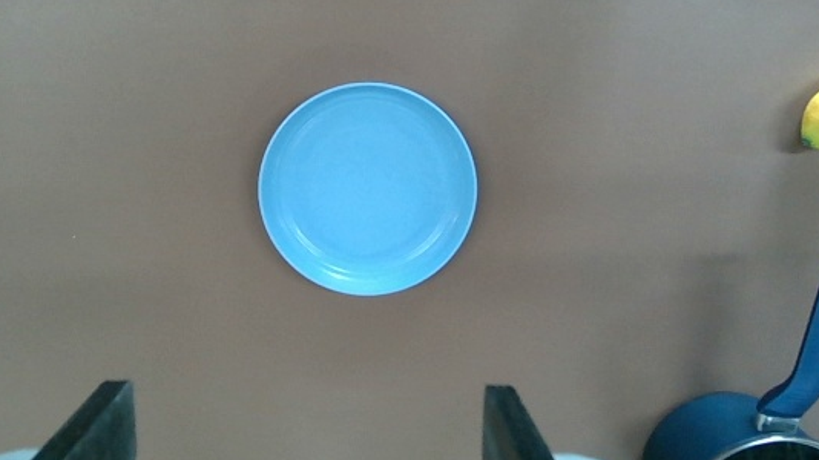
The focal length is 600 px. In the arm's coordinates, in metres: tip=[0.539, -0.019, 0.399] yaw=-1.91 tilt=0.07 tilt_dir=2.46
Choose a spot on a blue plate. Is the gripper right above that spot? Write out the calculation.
Blue plate: pixel (368, 189)
Spot straight below the gripper: (347, 170)
Offset right in the image ~ 0.020 m
Offset up in the image ~ -0.017 m
Image right, in the arm's axes = (cos(yaw), sin(yaw)) = (cos(-1.91), sin(-1.91)) = (-0.333, -0.943)
Image up, in the arm's axes = (-sin(yaw), cos(yaw)) = (0.943, -0.333)
Move = offset right * image right + offset up * image up = 0.020 * (-0.333, -0.943) + (-0.017) * (0.943, -0.333) = (-0.023, -0.013) m
New position = tip + move = (0.539, -0.019) + (-0.023, -0.013) = (0.516, -0.032) m
Distance to move = sqrt((-0.023)**2 + (-0.013)**2) = 0.026 m
Lined up (within 0.02 m)? 0.026 >= 0.02, so no
